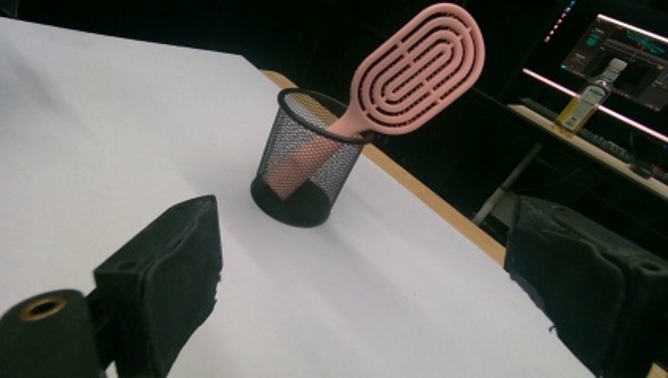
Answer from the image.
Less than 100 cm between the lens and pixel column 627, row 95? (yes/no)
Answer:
no
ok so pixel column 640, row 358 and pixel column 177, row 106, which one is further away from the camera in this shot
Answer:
Pixel column 177, row 106 is deeper.
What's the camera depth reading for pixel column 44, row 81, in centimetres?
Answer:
Roughly 33.4 cm from the viewpoint.
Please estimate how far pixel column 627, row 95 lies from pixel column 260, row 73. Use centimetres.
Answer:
Close to 138.3 cm.
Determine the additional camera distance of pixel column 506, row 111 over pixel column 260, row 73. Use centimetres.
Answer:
I'd say 40.0 cm.
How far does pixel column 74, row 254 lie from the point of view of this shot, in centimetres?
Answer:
Around 21.0 cm.
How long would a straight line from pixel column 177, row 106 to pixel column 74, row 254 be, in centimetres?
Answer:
I'd say 23.7 cm.
